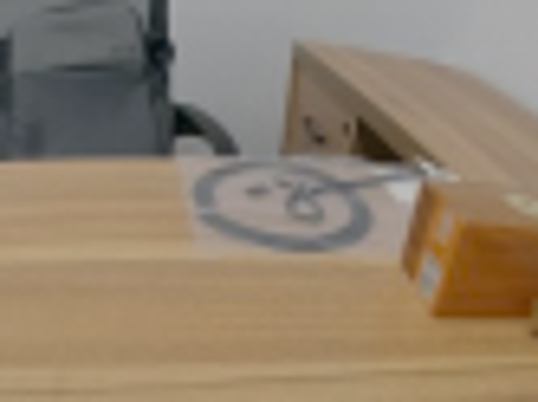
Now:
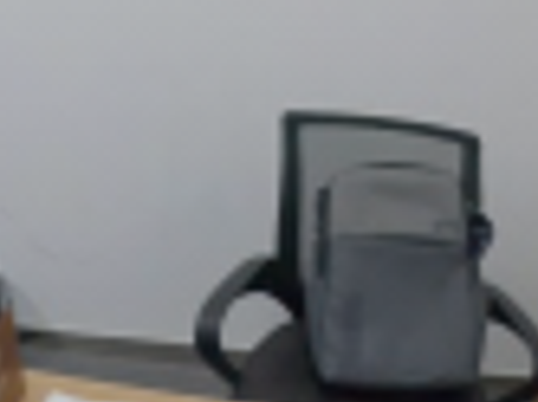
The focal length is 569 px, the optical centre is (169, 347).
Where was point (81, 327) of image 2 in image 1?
out of view
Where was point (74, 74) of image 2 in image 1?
out of view
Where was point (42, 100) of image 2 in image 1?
out of view
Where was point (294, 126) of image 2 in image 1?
out of view
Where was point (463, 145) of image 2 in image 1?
out of view
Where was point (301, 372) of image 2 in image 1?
out of view
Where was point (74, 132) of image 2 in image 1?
out of view
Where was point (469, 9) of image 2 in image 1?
out of view
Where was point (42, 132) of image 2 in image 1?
out of view
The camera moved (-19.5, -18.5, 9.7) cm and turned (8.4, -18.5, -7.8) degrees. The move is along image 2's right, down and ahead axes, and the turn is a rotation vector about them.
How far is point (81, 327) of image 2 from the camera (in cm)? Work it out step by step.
Same point in image 1: out of view, so can't triangulate
Depth ≈ 194.6 cm
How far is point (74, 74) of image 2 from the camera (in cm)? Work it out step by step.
Same point in image 1: out of view, so can't triangulate
Depth ≈ 147.8 cm
